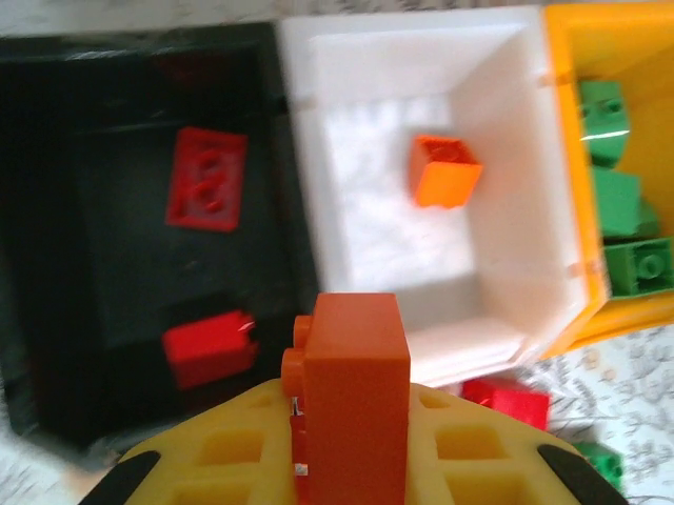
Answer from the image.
Wiping the photo from its left edge toward its right edge, which gets reached sooner, the red sloped lego seen at (206, 183) or the orange lego seen at (344, 374)? -> the red sloped lego
With y measured downward from the top of the image, whose center has the lower y number, the red sloped lego seen at (206, 183) or the orange lego seen at (344, 374)? -> the red sloped lego
If the camera panned right, would the red sloped lego seen at (206, 183)'s distance from the centre of the view grow? -> yes
Viewing this photo on a small screen that starts at the top and scrolls down, which of the red sloped lego seen at (206, 183) or the orange lego seen at (344, 374) comes into view first? -> the red sloped lego
Consider two claims. First: the orange lego seen at (344, 374) is farther from the lens than the red sloped lego seen at (206, 183). Second: the red sloped lego seen at (206, 183) is farther from the lens than the orange lego seen at (344, 374). Which one is correct, the second claim or the first claim? -> the second claim
Suppose the white bin seen at (486, 278) gets bumped leftward in the photo. Does that move it toward the centre? -> yes
